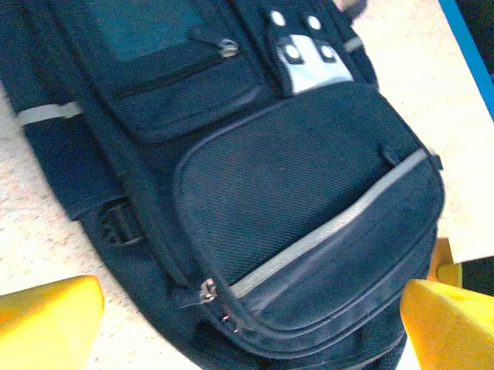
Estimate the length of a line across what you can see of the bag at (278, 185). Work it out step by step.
True size ≈ 33.6 cm
Endpoints: (50, 185), (441, 185)
Apparent size = 441 − 50 = 391 px
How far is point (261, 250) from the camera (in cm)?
21.0
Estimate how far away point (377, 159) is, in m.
0.271
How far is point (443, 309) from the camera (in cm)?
7.4
